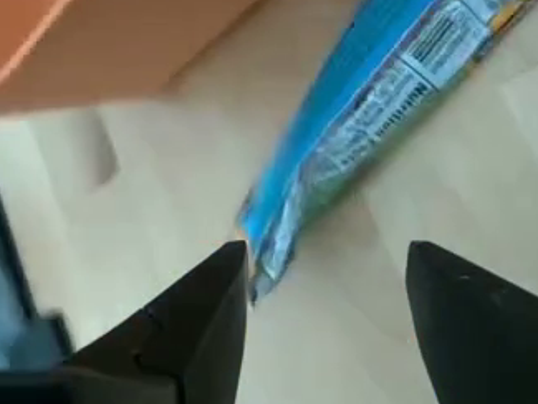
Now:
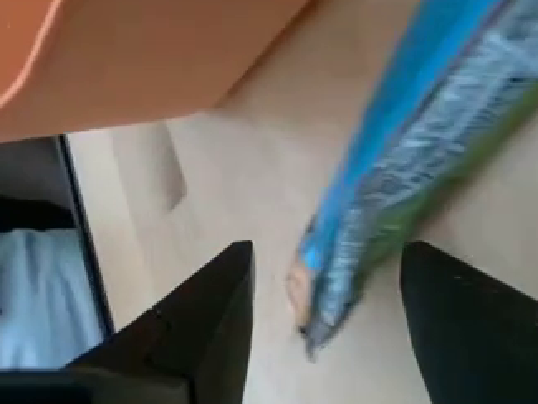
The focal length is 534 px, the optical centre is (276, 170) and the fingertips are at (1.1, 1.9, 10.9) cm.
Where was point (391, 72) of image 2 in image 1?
[325, 75]
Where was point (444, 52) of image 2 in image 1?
[369, 64]
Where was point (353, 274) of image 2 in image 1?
[291, 237]
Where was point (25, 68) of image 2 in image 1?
[14, 59]
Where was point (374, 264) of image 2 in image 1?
[306, 230]
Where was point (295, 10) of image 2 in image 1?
[239, 13]
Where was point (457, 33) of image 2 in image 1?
[379, 51]
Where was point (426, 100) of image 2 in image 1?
[358, 101]
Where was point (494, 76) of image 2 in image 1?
[404, 86]
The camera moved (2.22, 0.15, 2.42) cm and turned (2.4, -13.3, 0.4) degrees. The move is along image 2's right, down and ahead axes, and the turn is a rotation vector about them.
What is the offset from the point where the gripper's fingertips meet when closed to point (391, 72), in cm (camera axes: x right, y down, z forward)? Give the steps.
Same point in image 1: (325, 75)
Lens distortion: small
With the camera's turn undone = (325, 75) rotated by (-2.4, 13.3, -0.4) degrees = (454, 93)
Disparity in x = 454 - 391 = 63 px
Pixels from centre = 454 - 276 = 178 px
Depth = (focal length · move right - pixels from centre · move ahead) / disparity = (534 · 2.22 - 178 · 2.42) / 63 = (1185.48 - 430.76) / 63 = 754.72 / 63 = 12.0 cm
Right of the camera = (x - centre x) · depth / focal length = (391 - 276) · 12.0 / 534 = 2.6 cm
Down from the camera = (y - centre y) · depth / focal length = (72 - 170) · 12.0 / 534 = -2.2 cm
From the fingertips = (right, down, depth) - fingertips = (2.6, -2.2, 12.0) - (1.1, 1.9, 10.9) = (1.5, -4.1, 1.1) cm
Between the fingers? no
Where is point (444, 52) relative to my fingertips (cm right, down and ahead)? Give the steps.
Same point in image 1: (369, 64)
Lens distortion: small
With the camera's turn undone = (369, 64) rotated by (-2.4, 13.3, -0.4) degrees = (503, 79)
Disparity in x = 503 - 444 = 59 px
Pixels from centre = 503 - 276 = 227 px
Depth = (focal length · move right - pixels from centre · move ahead) / disparity = (534 · 2.22 - 227 · 2.42) / 59 = (1185.48 - 549.34) / 59 = 636.14 / 59 = 10.8 cm
Right of the camera = (x - centre x) · depth / focal length = (444 - 276) · 10.8 / 534 = 3.4 cm
Down from the camera = (y - centre y) · depth / focal length = (52 - 170) · 10.8 / 534 = -2.4 cm
From the fingertips = (right, down, depth) - fingertips = (3.4, -2.4, 10.8) - (1.1, 1.9, 10.9) = (2.3, -4.3, -0.1) cm
Between the fingers? no
